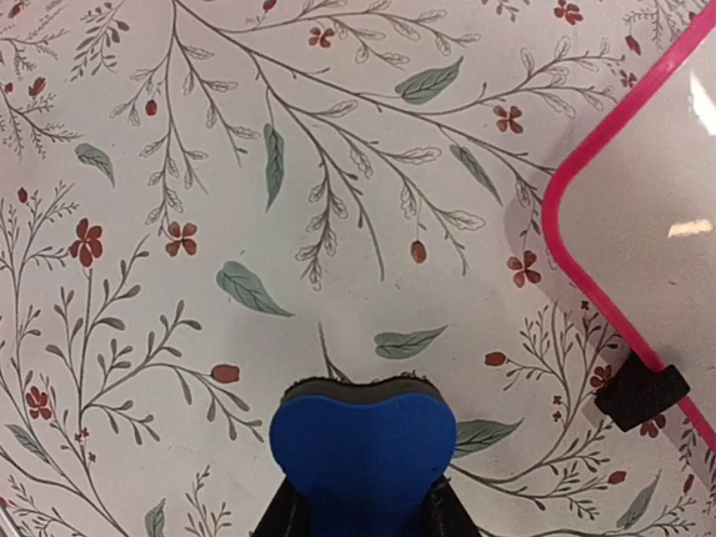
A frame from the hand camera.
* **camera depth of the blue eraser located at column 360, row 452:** 7.9 cm
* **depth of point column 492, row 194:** 15.8 cm
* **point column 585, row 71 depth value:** 16.5 cm
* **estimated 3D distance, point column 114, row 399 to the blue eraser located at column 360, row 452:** 12.2 cm
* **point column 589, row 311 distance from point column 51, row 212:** 23.4 cm
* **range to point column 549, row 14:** 16.8 cm
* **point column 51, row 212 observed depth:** 15.6 cm
